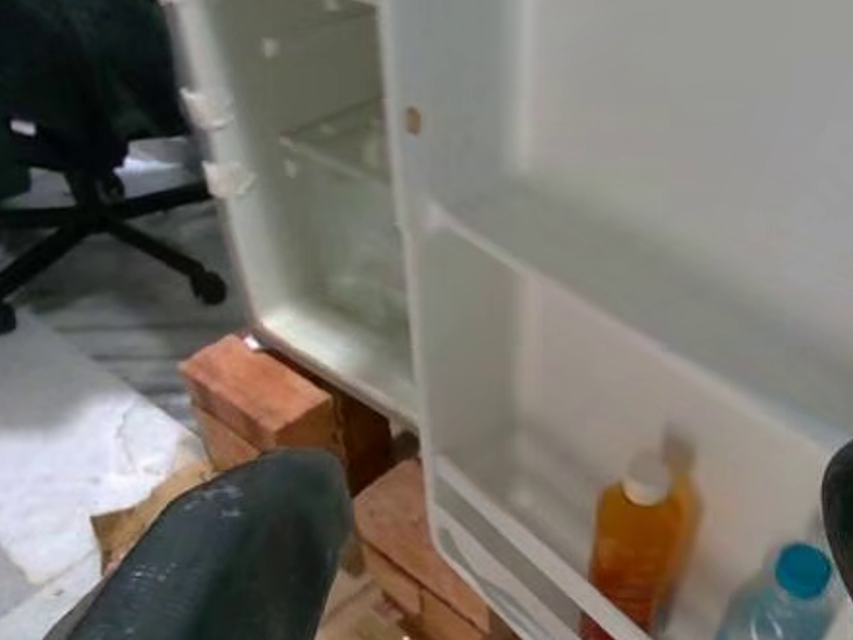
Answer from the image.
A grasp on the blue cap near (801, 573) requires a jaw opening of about 2.8cm.
